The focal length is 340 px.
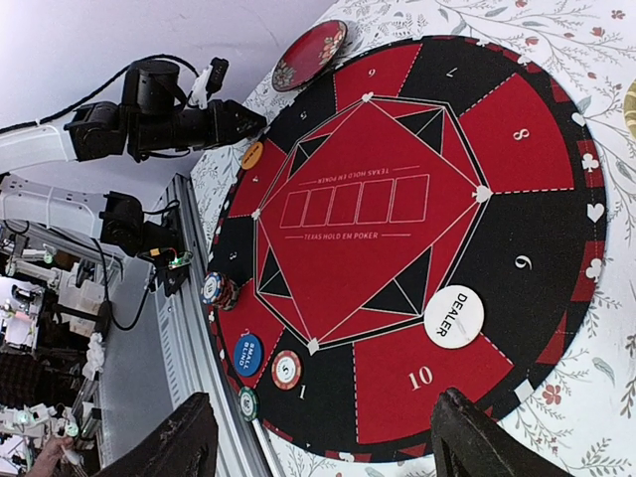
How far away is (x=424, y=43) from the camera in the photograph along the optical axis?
35.4 cm

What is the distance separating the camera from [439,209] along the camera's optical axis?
0.895ft

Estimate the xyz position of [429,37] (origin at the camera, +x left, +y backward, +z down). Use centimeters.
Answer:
(-13.4, -35.2, -24.4)

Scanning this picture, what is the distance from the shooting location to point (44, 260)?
102.4cm

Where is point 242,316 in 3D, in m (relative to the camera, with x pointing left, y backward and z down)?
(0.092, -0.389, 0.095)

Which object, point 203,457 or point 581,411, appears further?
point 581,411

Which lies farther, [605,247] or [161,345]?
[161,345]

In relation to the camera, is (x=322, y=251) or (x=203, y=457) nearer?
(x=203, y=457)

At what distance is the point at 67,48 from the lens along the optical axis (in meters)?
0.443

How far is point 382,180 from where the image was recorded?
32.5 centimetres

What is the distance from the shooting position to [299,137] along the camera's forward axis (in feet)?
1.453

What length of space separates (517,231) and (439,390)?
13.0 centimetres

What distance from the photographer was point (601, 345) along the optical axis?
0.157 meters

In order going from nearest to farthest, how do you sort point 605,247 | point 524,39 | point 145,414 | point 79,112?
point 605,247 < point 524,39 < point 79,112 < point 145,414

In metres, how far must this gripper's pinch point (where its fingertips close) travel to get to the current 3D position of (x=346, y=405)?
0.193

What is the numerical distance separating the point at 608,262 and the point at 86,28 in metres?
0.791

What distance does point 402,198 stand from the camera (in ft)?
0.990

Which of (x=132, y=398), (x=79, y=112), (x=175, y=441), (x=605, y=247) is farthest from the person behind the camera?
(x=132, y=398)

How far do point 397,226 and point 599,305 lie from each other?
18.0 cm

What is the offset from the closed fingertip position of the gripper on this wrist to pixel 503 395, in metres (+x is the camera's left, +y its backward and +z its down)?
(-0.122, -0.095, 0.054)

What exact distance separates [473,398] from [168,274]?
1.659ft

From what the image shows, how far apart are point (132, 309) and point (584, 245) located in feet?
2.479

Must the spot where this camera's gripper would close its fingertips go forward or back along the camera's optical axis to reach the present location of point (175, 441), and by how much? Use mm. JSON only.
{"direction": "back", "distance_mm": 26}

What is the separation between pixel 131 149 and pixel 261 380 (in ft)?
1.122

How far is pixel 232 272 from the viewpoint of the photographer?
434 millimetres

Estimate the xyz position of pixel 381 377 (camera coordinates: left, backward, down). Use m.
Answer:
(-0.049, -0.253, 0.112)

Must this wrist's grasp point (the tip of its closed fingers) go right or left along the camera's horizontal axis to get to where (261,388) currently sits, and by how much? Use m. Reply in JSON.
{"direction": "left", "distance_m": 0.063}
